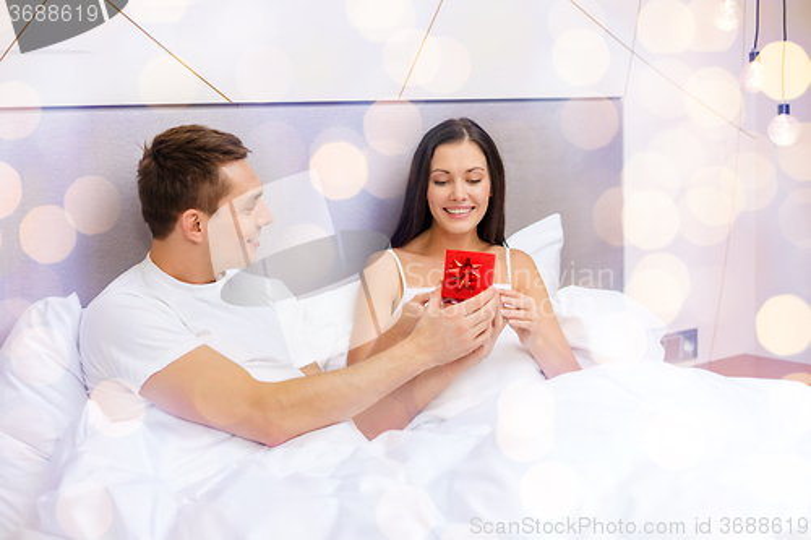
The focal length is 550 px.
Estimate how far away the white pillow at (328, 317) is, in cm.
148.3
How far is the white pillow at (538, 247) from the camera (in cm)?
185.0
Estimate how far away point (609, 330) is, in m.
1.62
